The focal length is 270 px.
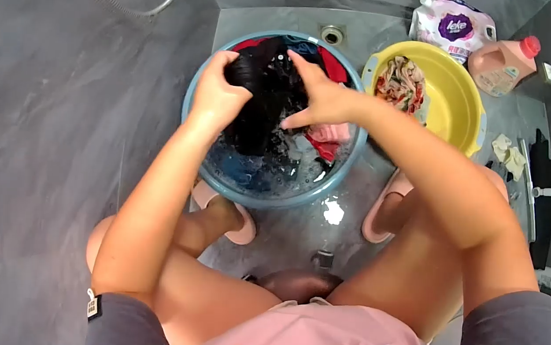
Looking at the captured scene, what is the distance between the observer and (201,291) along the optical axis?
1.363 feet

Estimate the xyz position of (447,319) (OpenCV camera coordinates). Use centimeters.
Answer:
(25.9, 21.4, 30.1)

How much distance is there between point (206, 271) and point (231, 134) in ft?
1.13

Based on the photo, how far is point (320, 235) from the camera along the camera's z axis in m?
0.77

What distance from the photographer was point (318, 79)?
38.1cm

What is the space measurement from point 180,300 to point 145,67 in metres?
0.46

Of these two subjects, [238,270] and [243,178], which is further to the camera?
[238,270]

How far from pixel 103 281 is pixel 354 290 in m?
0.42

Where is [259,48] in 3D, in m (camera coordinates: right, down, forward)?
(-0.039, -0.317, 0.648)

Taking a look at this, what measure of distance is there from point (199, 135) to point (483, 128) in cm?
74.9

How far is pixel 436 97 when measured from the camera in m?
0.76

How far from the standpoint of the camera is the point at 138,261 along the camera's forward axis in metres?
0.27

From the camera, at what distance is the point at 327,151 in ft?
2.11

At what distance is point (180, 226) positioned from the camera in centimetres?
46.2

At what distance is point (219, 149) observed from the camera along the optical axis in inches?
26.02

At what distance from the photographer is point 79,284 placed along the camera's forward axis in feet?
1.06

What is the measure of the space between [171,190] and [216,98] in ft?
0.40

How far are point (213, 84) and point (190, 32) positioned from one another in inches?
19.06

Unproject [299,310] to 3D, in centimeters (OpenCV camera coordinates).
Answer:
(3.3, 18.7, 33.4)
